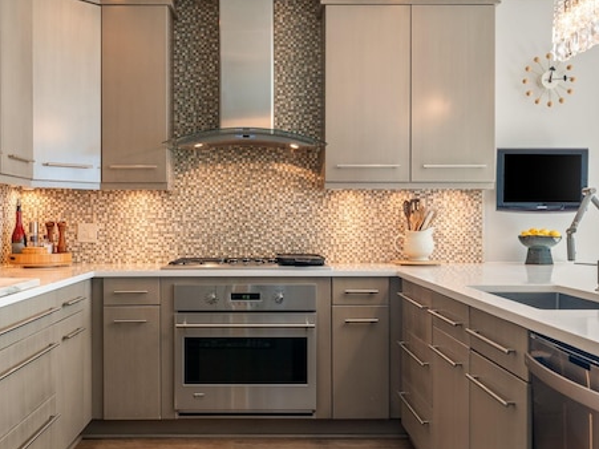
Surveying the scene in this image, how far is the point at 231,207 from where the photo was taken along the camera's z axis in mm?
3646

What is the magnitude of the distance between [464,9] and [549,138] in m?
0.99

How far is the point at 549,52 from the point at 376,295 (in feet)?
6.38

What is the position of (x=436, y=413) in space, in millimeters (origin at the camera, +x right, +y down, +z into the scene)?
(571, 793, 2506)

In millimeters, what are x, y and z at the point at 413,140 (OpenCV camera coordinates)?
(660, -490, 3444)

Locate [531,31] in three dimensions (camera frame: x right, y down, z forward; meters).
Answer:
(1.45, -1.21, 3.76)

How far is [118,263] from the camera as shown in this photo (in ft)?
11.6

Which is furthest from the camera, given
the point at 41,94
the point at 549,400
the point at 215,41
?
the point at 215,41

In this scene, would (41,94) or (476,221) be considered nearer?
(41,94)

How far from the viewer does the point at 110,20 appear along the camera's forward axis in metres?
3.32

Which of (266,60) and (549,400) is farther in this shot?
(266,60)

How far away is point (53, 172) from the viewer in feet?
10.1

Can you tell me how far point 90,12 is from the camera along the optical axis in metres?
3.27

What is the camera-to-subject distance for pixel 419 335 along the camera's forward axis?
2.80 metres

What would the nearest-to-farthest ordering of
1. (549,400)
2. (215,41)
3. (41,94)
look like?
(549,400)
(41,94)
(215,41)

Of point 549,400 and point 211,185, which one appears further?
point 211,185

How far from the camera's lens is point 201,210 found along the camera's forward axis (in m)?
3.63

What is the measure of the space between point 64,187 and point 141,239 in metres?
0.59

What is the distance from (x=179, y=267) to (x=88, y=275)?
1.57 ft

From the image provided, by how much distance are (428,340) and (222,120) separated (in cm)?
168

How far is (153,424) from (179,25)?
2.37m

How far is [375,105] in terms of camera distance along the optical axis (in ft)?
11.2

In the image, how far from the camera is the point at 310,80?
3662 mm
